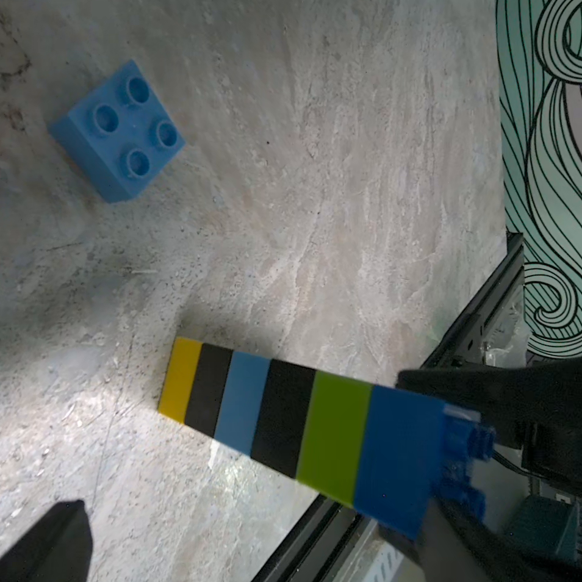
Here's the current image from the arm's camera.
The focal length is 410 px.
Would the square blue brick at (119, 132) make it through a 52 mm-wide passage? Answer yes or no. yes
